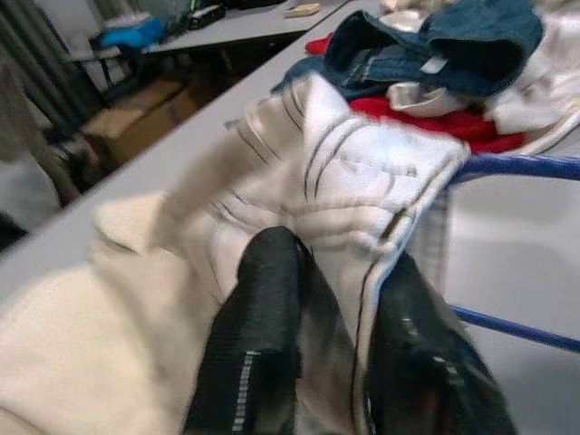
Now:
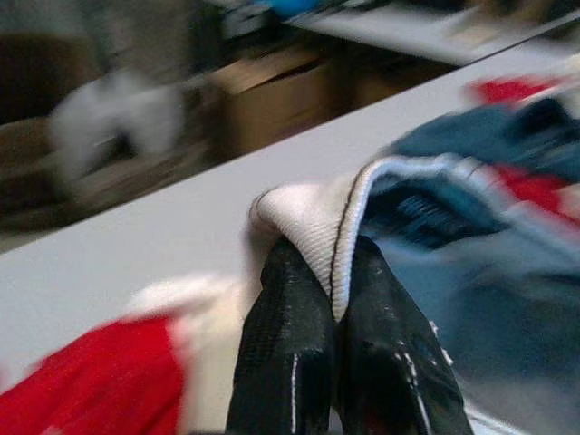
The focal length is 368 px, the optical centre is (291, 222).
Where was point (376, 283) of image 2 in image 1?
on the gripper
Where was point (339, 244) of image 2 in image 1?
moved
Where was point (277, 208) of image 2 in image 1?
moved
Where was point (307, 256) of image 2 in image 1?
moved
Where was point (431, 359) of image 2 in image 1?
on the gripper
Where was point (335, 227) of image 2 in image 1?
moved
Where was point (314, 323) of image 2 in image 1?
on the gripper
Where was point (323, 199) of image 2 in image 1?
moved
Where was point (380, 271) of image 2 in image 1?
on the gripper
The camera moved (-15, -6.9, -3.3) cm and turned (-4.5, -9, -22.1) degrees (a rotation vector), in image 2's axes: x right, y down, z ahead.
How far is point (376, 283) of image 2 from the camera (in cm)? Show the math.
Match in image 1: it moves with the camera, so can't triangulate
Depth ≈ 6.4 cm
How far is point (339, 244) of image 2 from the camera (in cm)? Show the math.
Match in image 1: it moved, so can't triangulate
Depth ≈ 6.8 cm
